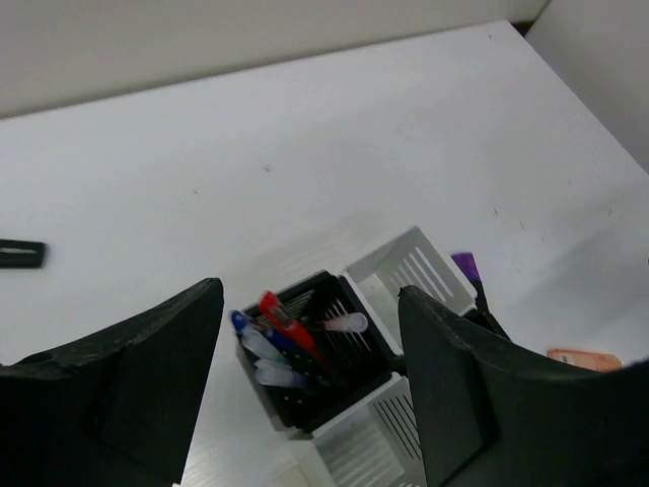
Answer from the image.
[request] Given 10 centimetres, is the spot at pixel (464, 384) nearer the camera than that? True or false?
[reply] true
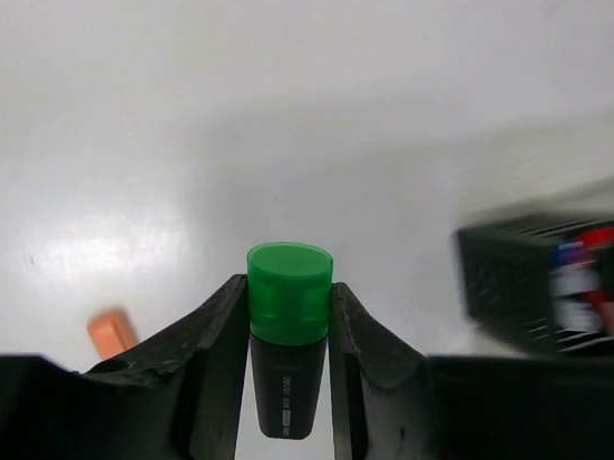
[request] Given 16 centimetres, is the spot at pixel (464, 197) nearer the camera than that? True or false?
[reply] false
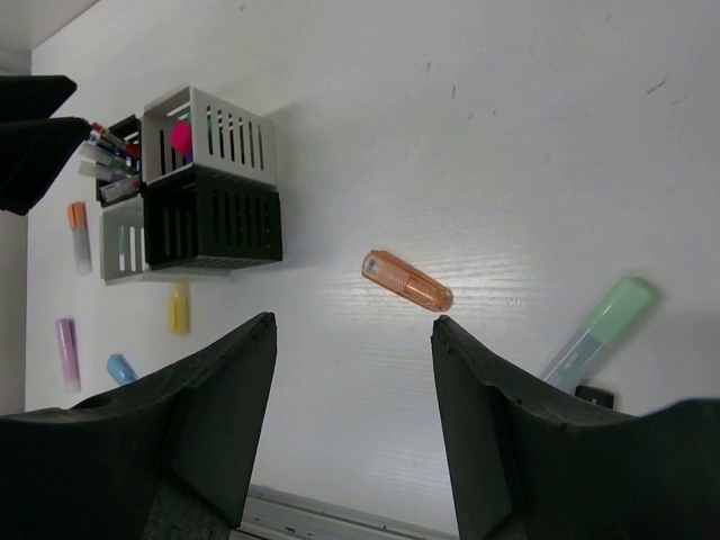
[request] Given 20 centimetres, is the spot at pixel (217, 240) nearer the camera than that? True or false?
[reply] false
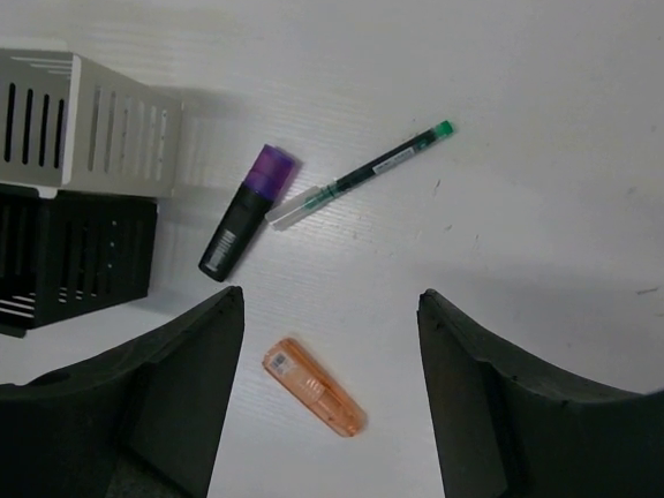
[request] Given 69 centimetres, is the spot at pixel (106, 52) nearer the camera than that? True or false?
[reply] true
